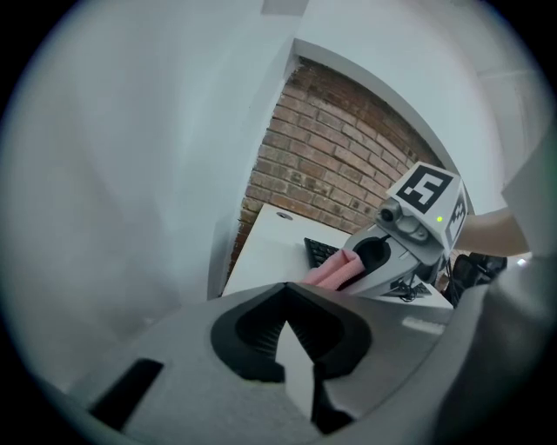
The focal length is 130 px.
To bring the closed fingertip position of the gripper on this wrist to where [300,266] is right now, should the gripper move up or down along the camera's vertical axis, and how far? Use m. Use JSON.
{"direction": "down", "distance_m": 0.033}

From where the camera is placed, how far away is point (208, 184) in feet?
1.028

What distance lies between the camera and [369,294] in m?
0.120

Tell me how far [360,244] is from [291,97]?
0.623 metres

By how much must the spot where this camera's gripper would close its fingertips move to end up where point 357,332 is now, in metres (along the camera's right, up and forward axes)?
(0.022, 0.009, -0.072)

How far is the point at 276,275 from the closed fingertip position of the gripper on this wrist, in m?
0.091

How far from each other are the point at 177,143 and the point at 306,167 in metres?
0.468

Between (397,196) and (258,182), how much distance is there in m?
0.505

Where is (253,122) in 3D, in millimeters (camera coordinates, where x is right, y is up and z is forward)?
(-96, 324, 375)

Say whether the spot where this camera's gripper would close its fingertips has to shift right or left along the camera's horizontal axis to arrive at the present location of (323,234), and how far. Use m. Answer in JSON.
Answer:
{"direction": "right", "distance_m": 0.143}

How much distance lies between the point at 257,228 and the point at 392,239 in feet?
0.892

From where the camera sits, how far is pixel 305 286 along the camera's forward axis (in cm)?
10.1

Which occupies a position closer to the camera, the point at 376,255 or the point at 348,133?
the point at 376,255

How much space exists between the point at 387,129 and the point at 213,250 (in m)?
0.976

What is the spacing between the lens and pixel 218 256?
51.4 centimetres

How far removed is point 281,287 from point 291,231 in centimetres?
28.4

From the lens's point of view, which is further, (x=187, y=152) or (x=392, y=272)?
(x=187, y=152)

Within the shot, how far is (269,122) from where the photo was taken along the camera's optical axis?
47.3cm

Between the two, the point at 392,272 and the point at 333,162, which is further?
the point at 333,162

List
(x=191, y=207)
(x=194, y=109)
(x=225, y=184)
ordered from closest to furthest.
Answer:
(x=194, y=109) < (x=191, y=207) < (x=225, y=184)

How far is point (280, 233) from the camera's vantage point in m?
0.344

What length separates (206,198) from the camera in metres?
0.329

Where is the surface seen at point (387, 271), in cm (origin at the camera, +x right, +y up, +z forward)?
(11.4, -5.6, 11.4)

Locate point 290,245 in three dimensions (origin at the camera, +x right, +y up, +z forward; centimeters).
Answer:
(1.8, -5.9, 29.9)

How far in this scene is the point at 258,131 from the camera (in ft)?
1.455

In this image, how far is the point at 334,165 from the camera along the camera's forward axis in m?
0.537

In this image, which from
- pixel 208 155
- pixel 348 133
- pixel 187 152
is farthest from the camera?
pixel 348 133
